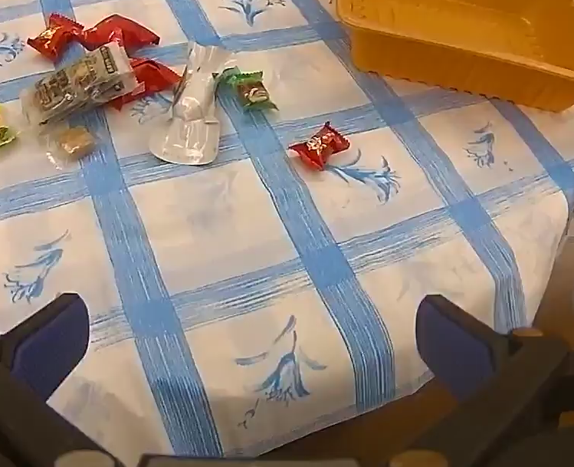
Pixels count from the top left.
Q: Is the silvery pouch at pixel <191, 119> nearer than 100 centimetres to the camera or not? Return JSON.
A: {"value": true}
Q: Could you check if the green candy at pixel <249, 92> is closer to the camera than 30 centimetres? Return JSON.
A: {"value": false}
Q: I want to know how far the spot at pixel <77, 0> is from the camera. Measure in centimetres. Return JSON.
A: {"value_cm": 49.2}
Q: How much distance separates the camera from the spot at pixel <108, 287> in centimetres? Return JSON.
A: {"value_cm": 33.6}
Q: whats closer to the camera the orange plastic tray at pixel <467, 15> or the spot at pixel <214, 366>
Return JSON.
A: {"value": "spot at pixel <214, 366>"}
Q: is the camera less than 30 centimetres away from the spot at pixel <399, 43>
Return JSON.
A: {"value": false}
